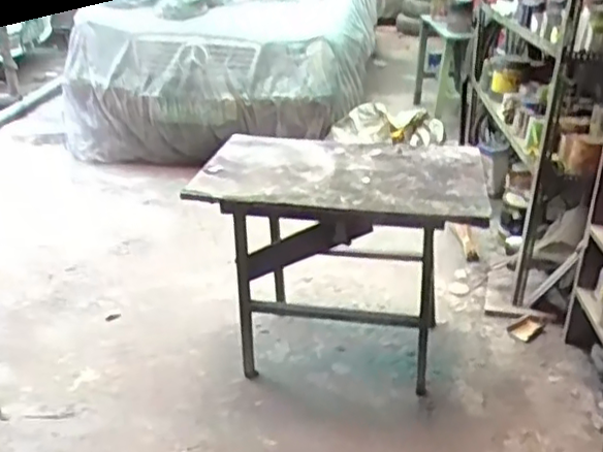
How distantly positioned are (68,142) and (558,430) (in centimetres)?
204.3

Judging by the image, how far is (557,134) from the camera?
2.011 m

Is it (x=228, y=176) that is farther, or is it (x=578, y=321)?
(x=578, y=321)

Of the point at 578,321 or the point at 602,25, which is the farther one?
the point at 578,321

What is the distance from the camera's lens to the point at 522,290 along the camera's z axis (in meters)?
2.286

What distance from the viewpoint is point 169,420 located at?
203.8cm

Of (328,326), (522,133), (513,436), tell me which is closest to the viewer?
(513,436)

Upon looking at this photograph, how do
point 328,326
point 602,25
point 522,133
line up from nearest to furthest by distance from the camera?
point 602,25 → point 522,133 → point 328,326

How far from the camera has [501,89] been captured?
2564 mm

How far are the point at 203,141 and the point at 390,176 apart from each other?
50.80 inches

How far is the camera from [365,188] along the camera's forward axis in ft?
5.791

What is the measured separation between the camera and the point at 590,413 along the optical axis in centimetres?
197.0

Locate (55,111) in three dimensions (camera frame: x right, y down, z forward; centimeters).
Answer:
(-84.1, -39.1, 235.8)

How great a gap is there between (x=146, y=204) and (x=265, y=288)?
64.5 centimetres

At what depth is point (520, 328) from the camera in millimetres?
2166

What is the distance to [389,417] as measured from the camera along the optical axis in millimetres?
2031

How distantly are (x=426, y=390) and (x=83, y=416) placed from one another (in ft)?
3.408

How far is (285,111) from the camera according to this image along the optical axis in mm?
2467

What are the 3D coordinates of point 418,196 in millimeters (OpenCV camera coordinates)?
(299, -75, 1709)

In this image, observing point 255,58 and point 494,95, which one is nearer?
point 255,58

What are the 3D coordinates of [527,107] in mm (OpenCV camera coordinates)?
(771, -404, 2274)

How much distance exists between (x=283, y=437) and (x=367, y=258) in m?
0.743

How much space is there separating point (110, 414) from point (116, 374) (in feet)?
0.527
